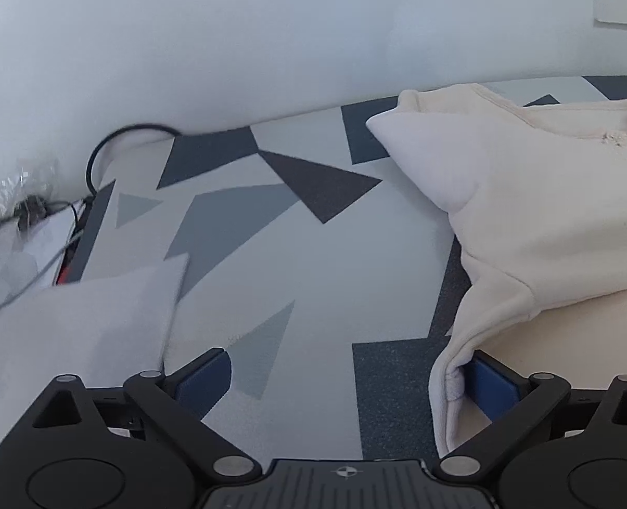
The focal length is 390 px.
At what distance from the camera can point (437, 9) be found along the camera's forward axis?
29.3cm

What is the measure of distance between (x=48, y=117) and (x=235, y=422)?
428mm

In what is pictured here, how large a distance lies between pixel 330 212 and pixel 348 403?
0.417 feet

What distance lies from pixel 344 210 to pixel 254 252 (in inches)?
2.45

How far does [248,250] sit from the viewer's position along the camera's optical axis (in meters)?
0.242

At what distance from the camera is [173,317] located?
0.220 meters

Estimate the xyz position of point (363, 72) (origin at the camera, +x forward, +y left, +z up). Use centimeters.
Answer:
(34.1, -4.6, 17.6)

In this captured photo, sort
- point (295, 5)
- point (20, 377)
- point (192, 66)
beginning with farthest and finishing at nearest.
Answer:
point (192, 66) → point (295, 5) → point (20, 377)

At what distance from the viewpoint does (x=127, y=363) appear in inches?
8.09

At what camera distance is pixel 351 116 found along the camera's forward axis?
33.4 cm

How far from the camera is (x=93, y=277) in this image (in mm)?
284

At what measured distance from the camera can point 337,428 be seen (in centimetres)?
14.7

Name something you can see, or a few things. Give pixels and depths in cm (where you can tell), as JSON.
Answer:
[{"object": "folded pale grey cloth", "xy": [73, 333], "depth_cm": 24.0}, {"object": "desk", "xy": [291, 255], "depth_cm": 22.8}, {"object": "cream garment", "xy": [577, 228]}]

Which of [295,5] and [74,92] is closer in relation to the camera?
[295,5]

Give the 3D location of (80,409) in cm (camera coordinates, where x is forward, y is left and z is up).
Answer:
(7.2, 5.4, -3.5)

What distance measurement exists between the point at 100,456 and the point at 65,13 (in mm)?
435

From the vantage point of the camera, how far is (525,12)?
0.915 feet

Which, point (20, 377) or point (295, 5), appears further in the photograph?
point (295, 5)
